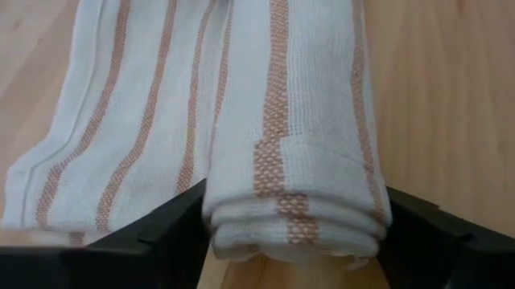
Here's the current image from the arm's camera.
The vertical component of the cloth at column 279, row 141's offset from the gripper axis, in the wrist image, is 0.032 meters up.
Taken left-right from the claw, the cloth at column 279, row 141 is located 0.004 meters left.
